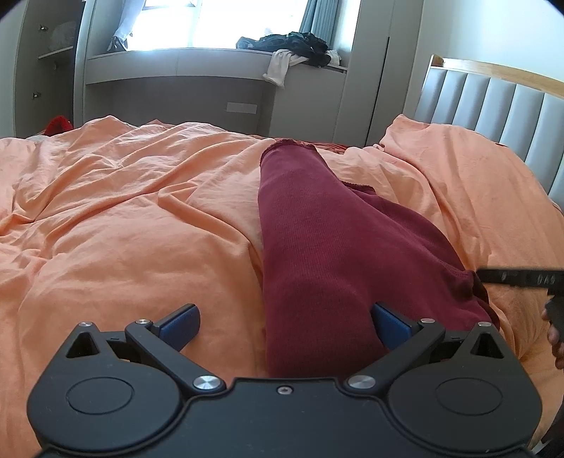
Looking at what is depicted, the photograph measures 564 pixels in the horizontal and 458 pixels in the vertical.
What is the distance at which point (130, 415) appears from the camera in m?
0.043

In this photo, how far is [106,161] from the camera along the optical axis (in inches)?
16.05

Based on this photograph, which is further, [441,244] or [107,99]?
[107,99]

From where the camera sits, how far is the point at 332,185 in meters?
0.208

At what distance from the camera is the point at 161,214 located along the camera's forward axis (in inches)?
10.09

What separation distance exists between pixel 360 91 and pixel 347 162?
5.256ft

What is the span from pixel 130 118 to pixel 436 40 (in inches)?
99.82

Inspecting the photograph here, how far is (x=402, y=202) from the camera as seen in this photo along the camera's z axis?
39.9cm

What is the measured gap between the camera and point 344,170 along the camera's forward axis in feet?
1.368

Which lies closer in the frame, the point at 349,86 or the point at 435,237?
the point at 435,237

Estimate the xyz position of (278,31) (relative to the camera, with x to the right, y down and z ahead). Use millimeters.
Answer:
(-38, -1804, 1917)

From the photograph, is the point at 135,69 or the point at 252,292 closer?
the point at 252,292

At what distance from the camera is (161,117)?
6.433ft

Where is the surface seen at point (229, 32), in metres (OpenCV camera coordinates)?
(-0.475, -1.782, 1.866)

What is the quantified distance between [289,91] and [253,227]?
165.3cm

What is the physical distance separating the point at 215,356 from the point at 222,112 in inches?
89.43

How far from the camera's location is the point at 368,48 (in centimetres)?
151.6

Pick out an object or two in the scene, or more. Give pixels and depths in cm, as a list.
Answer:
- pale cloth [279, 66]: 145.0 cm
- bed [123, 212]: 27.5 cm
- orange sheet [105, 264]: 16.5 cm
